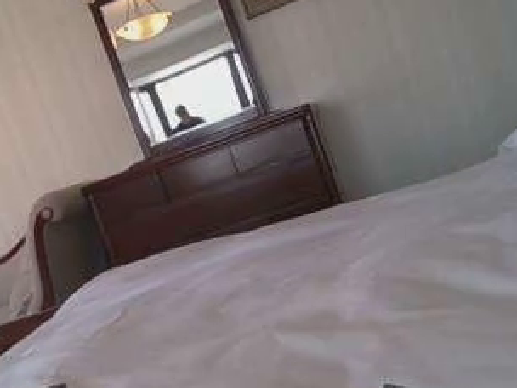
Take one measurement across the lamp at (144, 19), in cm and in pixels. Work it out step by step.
Real span ≈ 21.2 cm
Edge pixels: (136, 40), (152, 1)
Apparent span = √((152 - 136)² + (40 - 1)²) = 42 px
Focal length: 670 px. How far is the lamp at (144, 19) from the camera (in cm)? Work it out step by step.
Distance from the camera = focal length · real span / apparent span = 670 · 21.2 / 42 = 338.2 cm
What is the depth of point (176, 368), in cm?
73.5
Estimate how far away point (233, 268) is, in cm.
111.5
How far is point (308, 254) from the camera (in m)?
1.030
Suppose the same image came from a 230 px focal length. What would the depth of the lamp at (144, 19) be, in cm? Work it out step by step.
Distance from the camera = focal length · real span / apparent span = 230 · 21.2 / 42 = 116.1 cm
